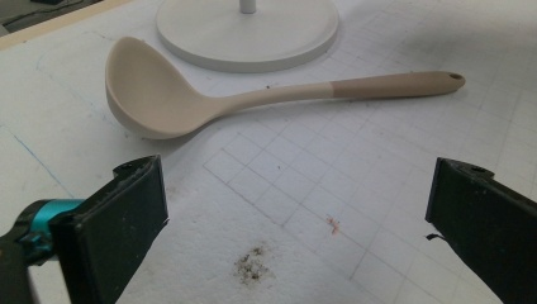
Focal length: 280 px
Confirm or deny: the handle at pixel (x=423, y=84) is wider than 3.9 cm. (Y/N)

N

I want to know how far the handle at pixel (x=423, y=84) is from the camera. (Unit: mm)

About 239 mm from the camera.

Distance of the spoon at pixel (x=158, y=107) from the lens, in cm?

The depth is 20.6 cm.

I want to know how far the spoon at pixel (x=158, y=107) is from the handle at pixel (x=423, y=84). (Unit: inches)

Approximately 8.7 in.

